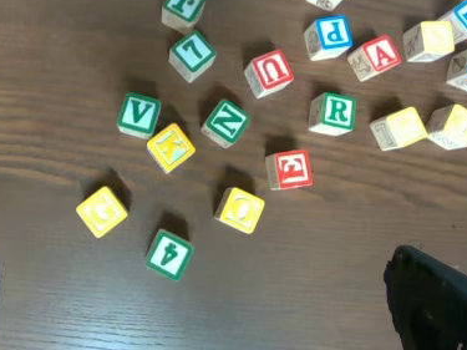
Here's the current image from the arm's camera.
how far from the yellow block are the gripper tips right now
=> Approx. 24.2 centimeters.
